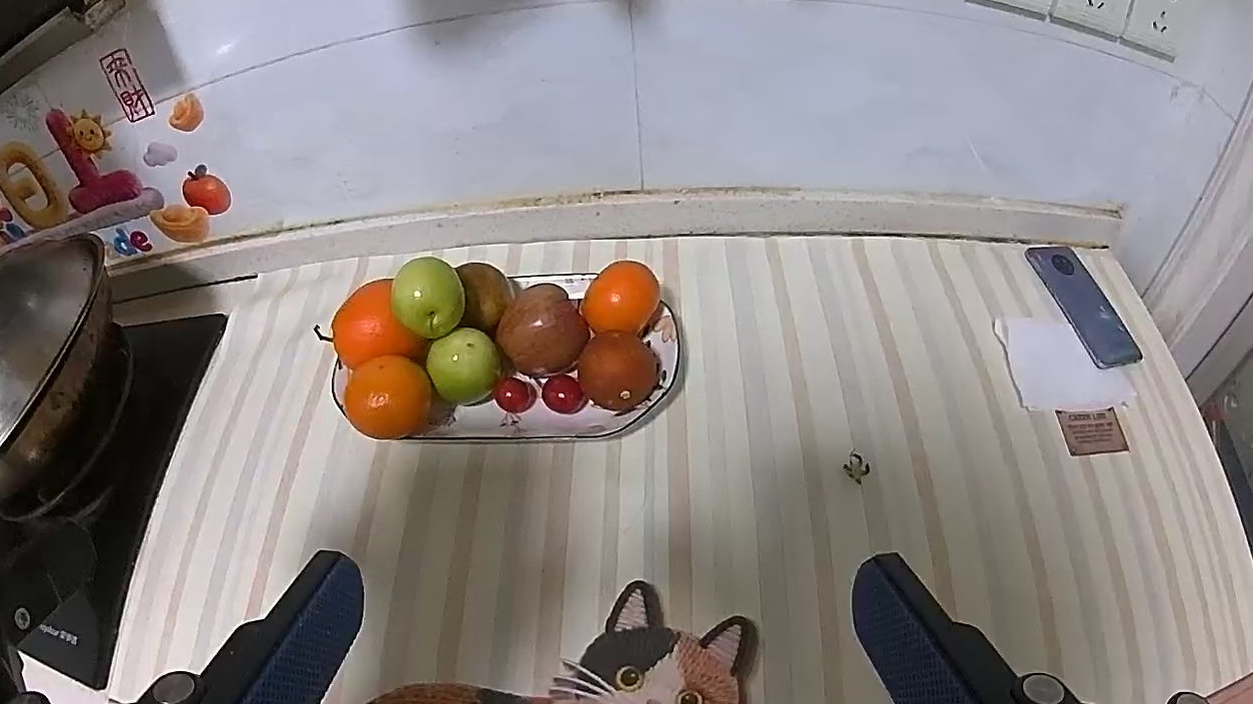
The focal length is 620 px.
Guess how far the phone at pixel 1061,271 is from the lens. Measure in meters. 0.515 meters
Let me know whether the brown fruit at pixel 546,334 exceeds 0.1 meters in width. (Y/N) N
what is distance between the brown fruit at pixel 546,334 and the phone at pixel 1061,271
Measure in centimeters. 53.5 centimeters
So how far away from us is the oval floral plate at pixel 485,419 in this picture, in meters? 0.465 meters
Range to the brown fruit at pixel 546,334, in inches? 17.5 inches
